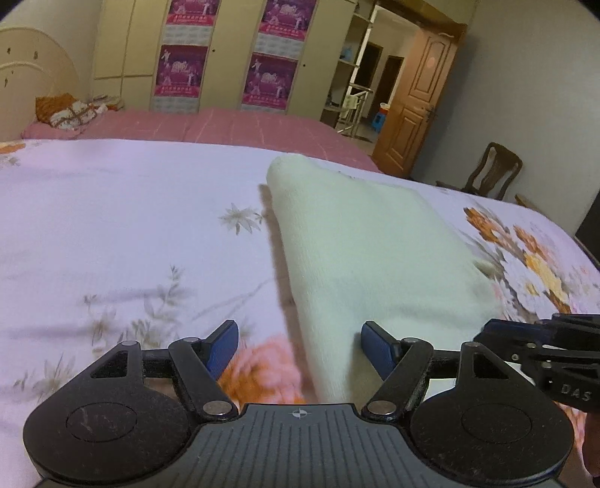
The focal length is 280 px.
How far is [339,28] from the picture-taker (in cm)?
167.3

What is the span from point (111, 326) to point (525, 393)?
189 mm

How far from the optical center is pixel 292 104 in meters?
2.064

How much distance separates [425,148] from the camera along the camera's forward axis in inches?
103.37

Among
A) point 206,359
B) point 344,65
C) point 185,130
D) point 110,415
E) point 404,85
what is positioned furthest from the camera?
point 404,85

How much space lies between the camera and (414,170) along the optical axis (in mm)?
2811

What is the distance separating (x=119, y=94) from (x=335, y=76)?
186.8cm

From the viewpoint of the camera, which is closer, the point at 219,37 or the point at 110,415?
the point at 110,415

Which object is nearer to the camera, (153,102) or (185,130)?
(185,130)

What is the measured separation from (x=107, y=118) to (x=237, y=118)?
826 mm

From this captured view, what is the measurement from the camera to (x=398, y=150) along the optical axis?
2746 mm

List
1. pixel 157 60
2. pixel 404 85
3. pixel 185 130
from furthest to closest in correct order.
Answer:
pixel 404 85, pixel 157 60, pixel 185 130

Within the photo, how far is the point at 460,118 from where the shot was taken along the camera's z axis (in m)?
2.170

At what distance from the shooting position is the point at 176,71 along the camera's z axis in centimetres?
157.2

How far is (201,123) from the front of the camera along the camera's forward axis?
1.298 m

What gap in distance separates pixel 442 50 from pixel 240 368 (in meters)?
3.167

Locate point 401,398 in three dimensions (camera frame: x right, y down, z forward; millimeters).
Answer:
(26, 36, 65)

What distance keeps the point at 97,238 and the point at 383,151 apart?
10.759ft

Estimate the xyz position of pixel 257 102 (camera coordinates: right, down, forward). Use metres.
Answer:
(-0.364, -1.263, 1.959)

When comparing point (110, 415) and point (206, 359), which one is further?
point (206, 359)

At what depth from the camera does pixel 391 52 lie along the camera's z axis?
376.4 centimetres

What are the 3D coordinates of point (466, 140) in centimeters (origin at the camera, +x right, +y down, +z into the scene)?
(152.8, -114.4, 214.9)

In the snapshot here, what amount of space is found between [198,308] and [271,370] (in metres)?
0.058
